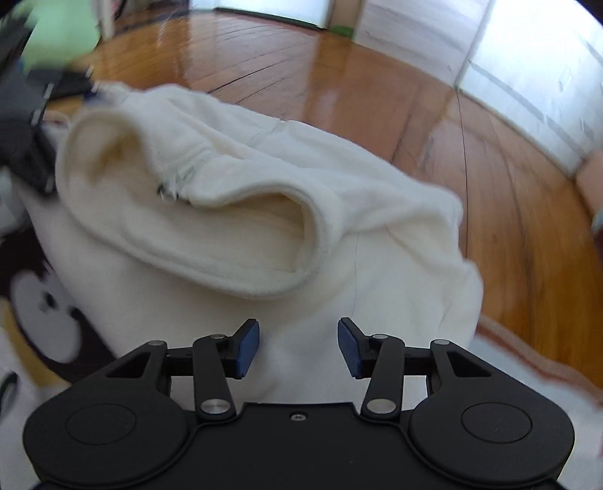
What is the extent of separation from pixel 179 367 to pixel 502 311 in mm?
348

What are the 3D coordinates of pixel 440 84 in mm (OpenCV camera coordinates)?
(561, -698, 804)

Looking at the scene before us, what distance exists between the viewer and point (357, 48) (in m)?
0.836

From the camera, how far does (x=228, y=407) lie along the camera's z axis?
5.8 cm

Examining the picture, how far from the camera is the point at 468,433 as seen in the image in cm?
4.3

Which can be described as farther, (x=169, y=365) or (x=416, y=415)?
(x=169, y=365)

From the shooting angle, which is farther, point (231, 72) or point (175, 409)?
point (231, 72)

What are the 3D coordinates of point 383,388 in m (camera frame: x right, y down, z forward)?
(0.023, 0.031, 0.064)

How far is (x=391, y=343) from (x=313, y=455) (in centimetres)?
5.6

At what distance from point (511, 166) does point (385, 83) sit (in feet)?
1.334

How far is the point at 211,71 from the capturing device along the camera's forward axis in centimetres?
49.1

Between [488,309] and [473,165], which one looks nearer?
[488,309]

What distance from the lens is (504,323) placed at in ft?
0.859

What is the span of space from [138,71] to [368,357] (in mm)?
738

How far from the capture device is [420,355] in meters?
0.083

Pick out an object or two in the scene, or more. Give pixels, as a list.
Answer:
- garment (339, 245)
- cartoon-print rug (41, 301)

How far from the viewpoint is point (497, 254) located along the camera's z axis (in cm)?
32.4

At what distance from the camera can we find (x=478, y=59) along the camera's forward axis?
670 mm
